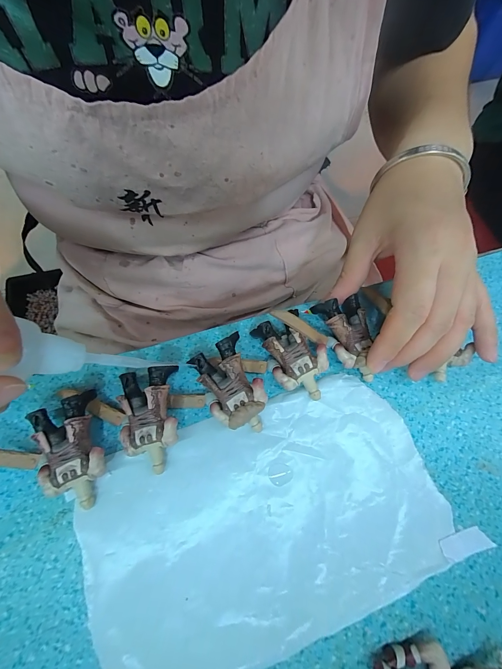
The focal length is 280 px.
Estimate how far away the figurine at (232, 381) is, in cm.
17.6
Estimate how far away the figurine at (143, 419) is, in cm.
16.8
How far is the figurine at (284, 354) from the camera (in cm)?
18.7
